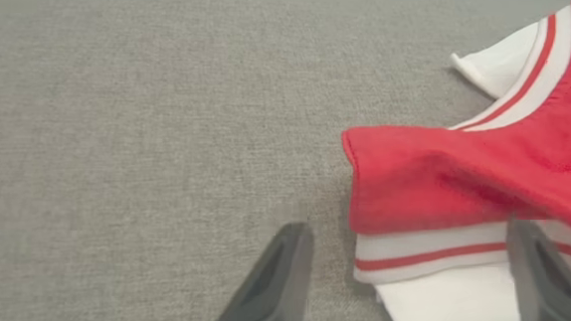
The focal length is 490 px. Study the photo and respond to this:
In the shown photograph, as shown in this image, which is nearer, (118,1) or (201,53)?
(201,53)

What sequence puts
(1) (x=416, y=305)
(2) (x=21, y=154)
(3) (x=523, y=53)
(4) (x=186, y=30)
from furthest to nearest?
(4) (x=186, y=30) > (3) (x=523, y=53) > (2) (x=21, y=154) > (1) (x=416, y=305)

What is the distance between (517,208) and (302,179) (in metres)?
0.078

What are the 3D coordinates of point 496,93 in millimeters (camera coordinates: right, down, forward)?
(99, -33, 220)

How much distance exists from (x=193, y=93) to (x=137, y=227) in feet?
0.225

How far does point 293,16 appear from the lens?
10.86 inches

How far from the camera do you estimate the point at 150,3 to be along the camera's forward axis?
0.272m

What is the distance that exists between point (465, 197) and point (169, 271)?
0.286 ft

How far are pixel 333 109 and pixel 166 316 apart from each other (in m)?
0.107

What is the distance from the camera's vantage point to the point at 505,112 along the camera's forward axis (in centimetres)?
17.1

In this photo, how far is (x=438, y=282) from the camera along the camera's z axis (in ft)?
0.454

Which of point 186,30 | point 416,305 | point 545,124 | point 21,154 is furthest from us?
point 186,30

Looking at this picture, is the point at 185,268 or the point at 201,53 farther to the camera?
the point at 201,53

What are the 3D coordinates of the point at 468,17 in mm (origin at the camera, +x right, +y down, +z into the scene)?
(116, -93, 305)

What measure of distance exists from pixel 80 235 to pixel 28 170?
0.107ft

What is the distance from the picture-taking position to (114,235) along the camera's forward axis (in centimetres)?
16.0

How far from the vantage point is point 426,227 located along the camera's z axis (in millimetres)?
132

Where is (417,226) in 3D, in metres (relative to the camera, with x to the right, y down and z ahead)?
(0.036, 0.018, 0.132)

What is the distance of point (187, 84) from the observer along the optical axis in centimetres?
21.8

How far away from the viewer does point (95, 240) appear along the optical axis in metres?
0.159

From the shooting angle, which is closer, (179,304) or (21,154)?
(179,304)

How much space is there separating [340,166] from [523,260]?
0.345ft

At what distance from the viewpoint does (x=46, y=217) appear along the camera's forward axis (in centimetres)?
16.4
